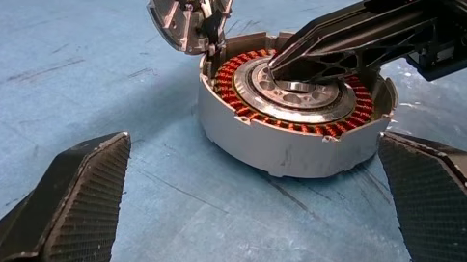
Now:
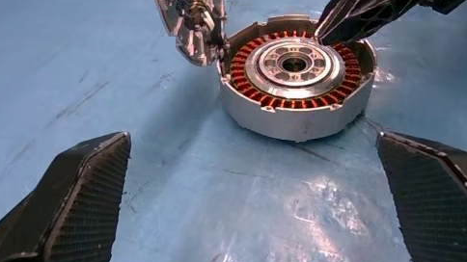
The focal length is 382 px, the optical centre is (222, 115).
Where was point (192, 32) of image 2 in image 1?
[177, 5]
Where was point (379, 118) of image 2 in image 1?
[385, 177]
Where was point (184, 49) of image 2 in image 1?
[158, 16]
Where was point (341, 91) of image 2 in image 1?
[342, 126]
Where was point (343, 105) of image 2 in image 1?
[340, 140]
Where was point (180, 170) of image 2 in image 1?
hidden
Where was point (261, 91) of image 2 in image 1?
[245, 101]
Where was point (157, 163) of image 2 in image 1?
hidden
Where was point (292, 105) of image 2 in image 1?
[276, 124]
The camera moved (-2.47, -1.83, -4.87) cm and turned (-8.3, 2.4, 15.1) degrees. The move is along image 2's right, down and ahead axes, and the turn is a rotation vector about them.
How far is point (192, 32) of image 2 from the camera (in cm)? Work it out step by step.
In image 1: (177, 5)
Lens distortion: small
Without the rotation = (177, 5) rotated by (8.3, -2.4, -15.1) degrees = (122, -39)
Shift in y = -39 − 32 = -71 px
Pixels from centre = -39 − 115 = -154 px
Depth = (focal length × move down − pixels from centre × move ahead) ÷ shift = (382 × (-1.83) − (-154) × (-4.87)) ÷ (-71) = (-699.06 − 749.98) ÷ (-71) = -1449.04 ÷ (-71) = 20.4 cm
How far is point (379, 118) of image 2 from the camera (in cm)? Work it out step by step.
In image 1: (385, 177)
Lens distortion: small
Without the rotation = (385, 177) rotated by (8.3, -2.4, -15.1) degrees = (369, 80)
Shift in y = 80 − 118 = -38 px
Pixels from centre = 80 − 115 = -35 px
Depth = (focal length × move down − pixels from centre × move ahead) ÷ shift = (382 × (-1.83) − (-35) × (-4.87)) ÷ (-38) = (-699.06 − 170.45) ÷ (-38) = -869.51 ÷ (-38) = 22.9 cm
